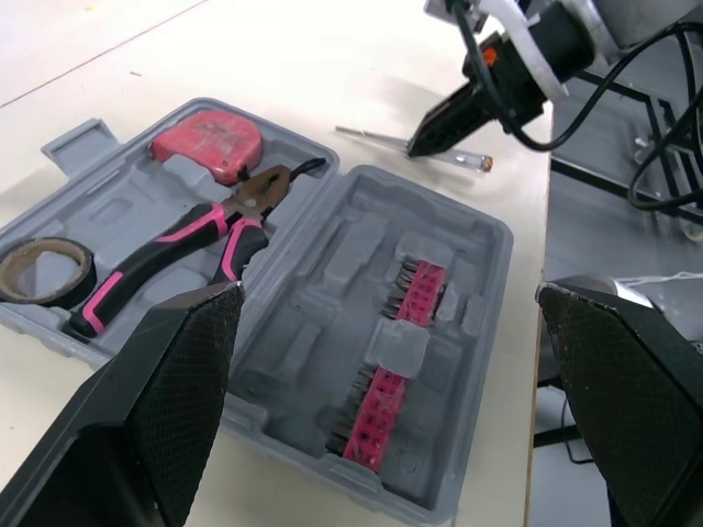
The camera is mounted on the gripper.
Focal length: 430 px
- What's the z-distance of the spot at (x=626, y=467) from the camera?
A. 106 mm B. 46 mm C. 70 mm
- C.
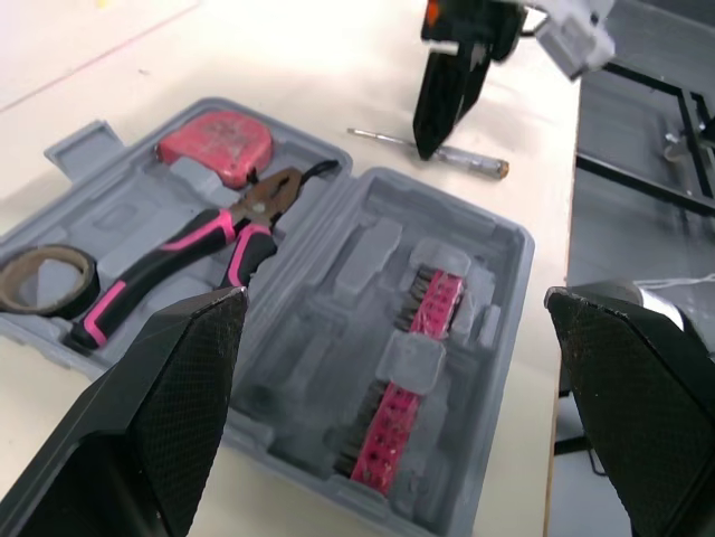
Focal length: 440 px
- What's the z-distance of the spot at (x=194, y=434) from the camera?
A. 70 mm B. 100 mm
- A.
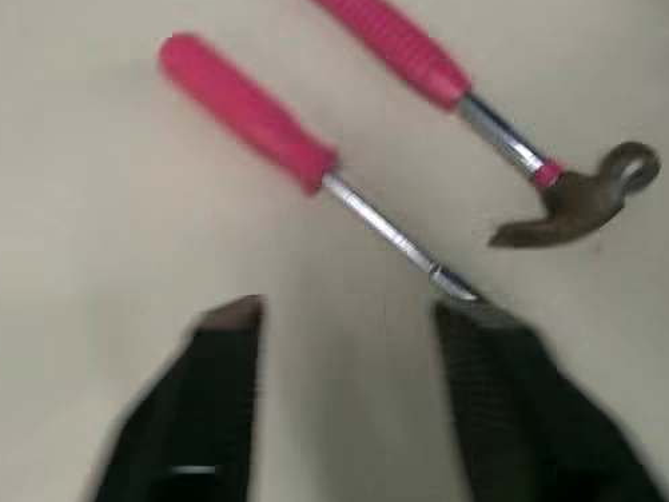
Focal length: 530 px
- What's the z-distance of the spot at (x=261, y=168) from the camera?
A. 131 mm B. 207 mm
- B.
